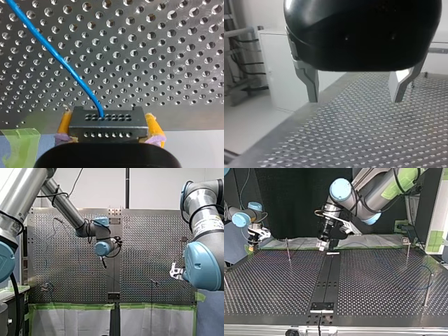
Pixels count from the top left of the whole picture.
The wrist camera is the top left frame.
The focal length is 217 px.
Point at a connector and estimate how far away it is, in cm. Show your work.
Position in the image: (107, 131)
Edges: (69, 123), (147, 125)
Span in pixels = √((147 − 69)² + (125 − 123)²) = 78 px
Actual span ≈ 4.1 cm
Distance from the camera = focal length × actual span ÷ span in pixels = 217 × 4.1 ÷ 78 = 11.4 cm
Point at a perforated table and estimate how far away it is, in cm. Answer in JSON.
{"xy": [175, 49], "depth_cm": 23.9}
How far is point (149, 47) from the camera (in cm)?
23.9
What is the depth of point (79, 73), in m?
0.276
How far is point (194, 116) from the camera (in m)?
0.316
